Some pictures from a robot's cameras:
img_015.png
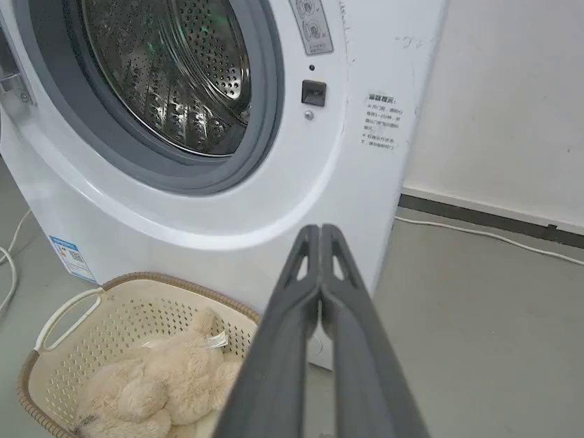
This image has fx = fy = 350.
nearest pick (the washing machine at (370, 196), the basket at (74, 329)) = washing machine
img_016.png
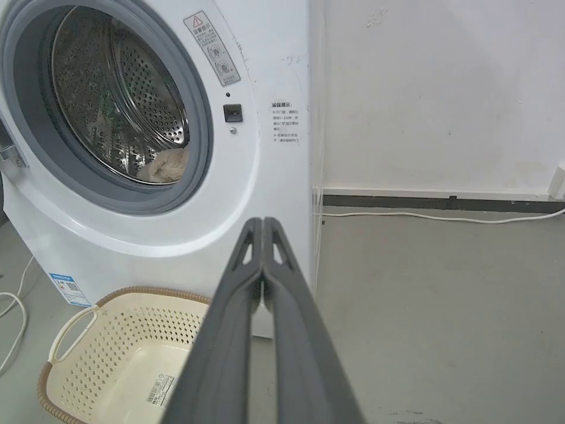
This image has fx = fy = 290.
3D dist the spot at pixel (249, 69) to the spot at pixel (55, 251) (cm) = 56
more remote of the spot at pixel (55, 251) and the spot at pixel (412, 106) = spot at pixel (412, 106)
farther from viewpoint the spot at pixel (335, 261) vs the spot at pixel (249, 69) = spot at pixel (335, 261)
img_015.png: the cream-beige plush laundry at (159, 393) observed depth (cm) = 45
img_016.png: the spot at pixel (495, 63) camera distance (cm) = 72
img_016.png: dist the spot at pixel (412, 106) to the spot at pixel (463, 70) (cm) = 13
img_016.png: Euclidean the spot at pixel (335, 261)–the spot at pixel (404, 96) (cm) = 48
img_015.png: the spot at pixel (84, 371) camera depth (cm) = 55
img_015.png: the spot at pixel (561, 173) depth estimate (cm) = 74
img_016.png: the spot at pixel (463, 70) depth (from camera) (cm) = 74
